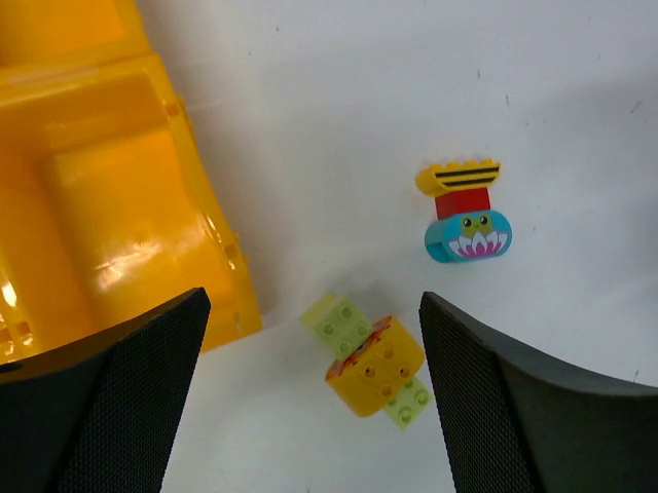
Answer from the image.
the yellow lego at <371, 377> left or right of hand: right
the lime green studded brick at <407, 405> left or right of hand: right
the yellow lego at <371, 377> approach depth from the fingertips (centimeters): 1.5
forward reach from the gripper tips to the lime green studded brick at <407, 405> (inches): 0.4
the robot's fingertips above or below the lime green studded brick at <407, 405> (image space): above
